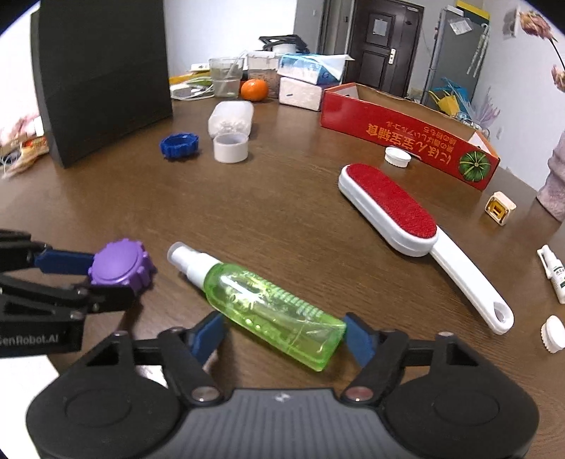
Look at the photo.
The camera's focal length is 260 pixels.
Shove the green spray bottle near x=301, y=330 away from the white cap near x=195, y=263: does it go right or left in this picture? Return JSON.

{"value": "right"}

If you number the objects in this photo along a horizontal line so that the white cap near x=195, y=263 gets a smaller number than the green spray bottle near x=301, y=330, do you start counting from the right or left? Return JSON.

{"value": "left"}

